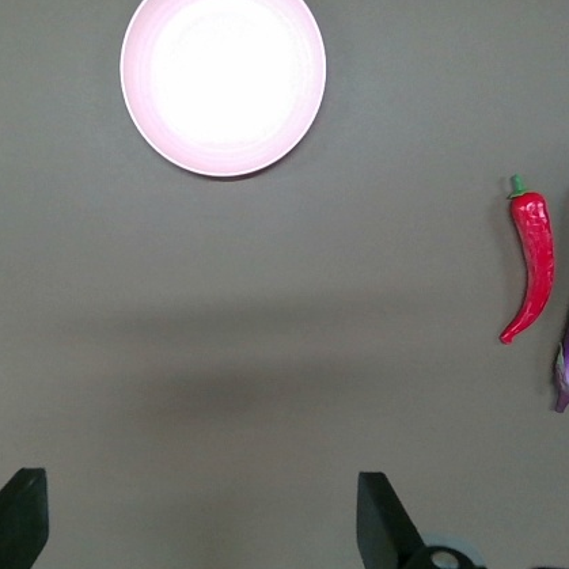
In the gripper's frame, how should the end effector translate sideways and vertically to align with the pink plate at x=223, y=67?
left 5 mm / up 243 mm

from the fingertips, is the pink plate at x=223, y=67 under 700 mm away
yes

